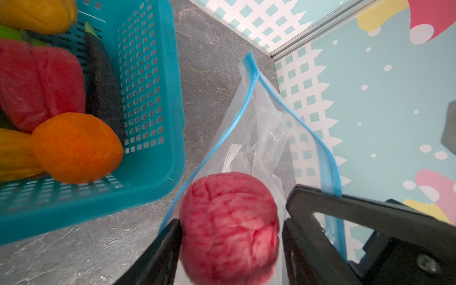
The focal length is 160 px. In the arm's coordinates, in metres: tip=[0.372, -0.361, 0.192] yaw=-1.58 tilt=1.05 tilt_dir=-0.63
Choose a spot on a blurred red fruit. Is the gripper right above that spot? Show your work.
Blurred red fruit: at (229, 227)
Going straight down, the gripper lands at: (229, 229)
Error right in the picture ≈ -0.013 m
Error up in the picture ≈ 0.004 m
Picture right, in the arm's axes = (cos(yaw), sin(yaw)) = (cos(-1.58), sin(-1.58)) = (-0.009, -1.000)
Picture up, in the arm's axes = (-sin(yaw), cos(yaw)) = (1.000, -0.009)
Move = error right × picture right + error up × picture up = -0.013 × (-0.009, -1.000) + 0.004 × (1.000, -0.009) = (0.004, 0.013) m
Goal = tip + move = (0.372, -0.361) + (0.004, 0.013) = (0.376, -0.348) m
Distance to move = √(0.004² + 0.013²) = 0.014 m
Lined up (within 0.02 m)? 0.014 < 0.02, so yes
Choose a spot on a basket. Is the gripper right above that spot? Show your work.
Basket: at (148, 98)
Going straight down, the gripper lands at: (229, 229)
Error right in the picture ≈ -0.024 m
Error up in the picture ≈ 0.117 m
Picture right, in the arm's axes = (cos(yaw), sin(yaw)) = (cos(-1.58), sin(-1.58)) = (-0.009, -1.000)
Picture up, in the arm's axes = (-sin(yaw), cos(yaw)) = (1.000, -0.009)
Move = error right × picture right + error up × picture up = -0.024 × (-0.009, -1.000) + 0.117 × (1.000, -0.009) = (0.117, 0.023) m
Goal = tip + move = (0.372, -0.361) + (0.117, 0.023) = (0.489, -0.338) m
Distance to move = √(0.117² + 0.023²) = 0.119 m
Lined up (within 0.02 m)? 0.119 ≥ 0.02, so no
